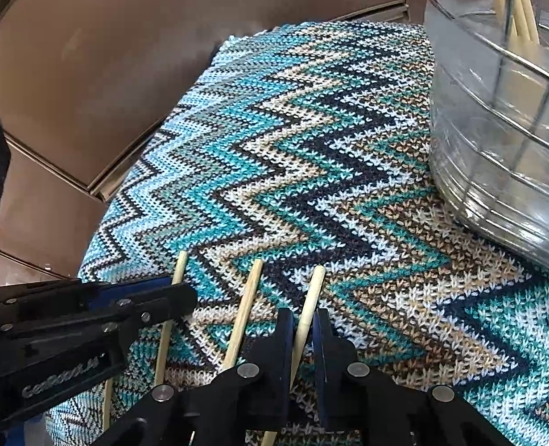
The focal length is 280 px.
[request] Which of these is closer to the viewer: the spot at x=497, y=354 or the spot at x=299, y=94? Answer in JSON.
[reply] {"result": "spot at x=497, y=354"}
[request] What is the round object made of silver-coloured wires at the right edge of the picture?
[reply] It appears to be a wire basket or similar wire container.
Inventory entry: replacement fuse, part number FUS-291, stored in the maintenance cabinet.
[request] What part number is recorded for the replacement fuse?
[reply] FUS-291
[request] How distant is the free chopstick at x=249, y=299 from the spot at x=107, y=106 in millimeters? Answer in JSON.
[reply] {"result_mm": 322}
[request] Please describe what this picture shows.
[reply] Black gripper fingers are positioned near several thin wooden sticks on a zigzag-patterned knitted fabric, with a round wire container holding more sticks at the right and a brown panelled surface behind.
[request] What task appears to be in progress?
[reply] Picking up or sorting wooden sticks
